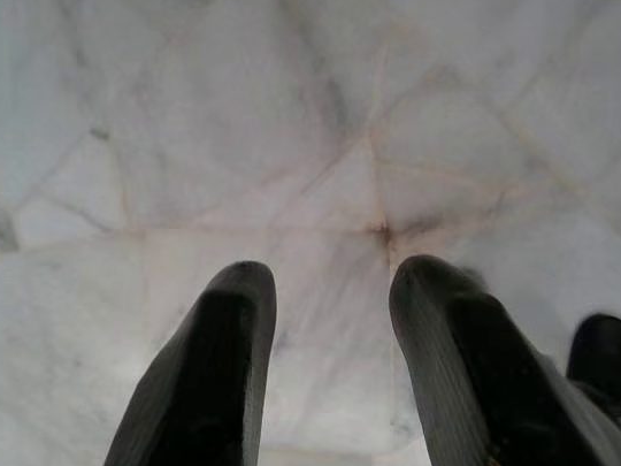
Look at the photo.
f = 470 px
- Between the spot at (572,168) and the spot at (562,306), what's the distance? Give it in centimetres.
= 18.5
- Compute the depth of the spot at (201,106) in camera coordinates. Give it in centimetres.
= 71.5
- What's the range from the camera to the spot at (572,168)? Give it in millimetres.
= 634
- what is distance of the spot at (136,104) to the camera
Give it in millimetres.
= 737
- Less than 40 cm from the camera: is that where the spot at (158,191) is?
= no
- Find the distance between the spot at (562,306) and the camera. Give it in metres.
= 0.630
